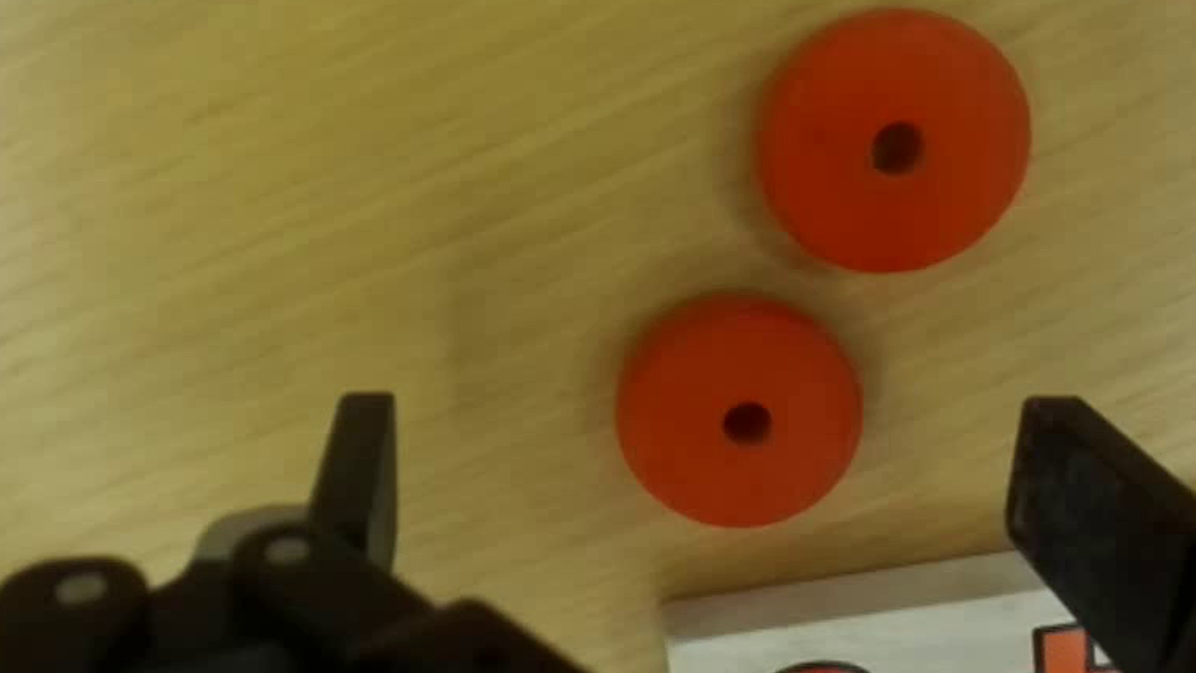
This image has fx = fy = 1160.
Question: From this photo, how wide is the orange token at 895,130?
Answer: About 3.6 cm.

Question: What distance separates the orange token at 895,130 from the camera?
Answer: About 16.0 cm from the camera.

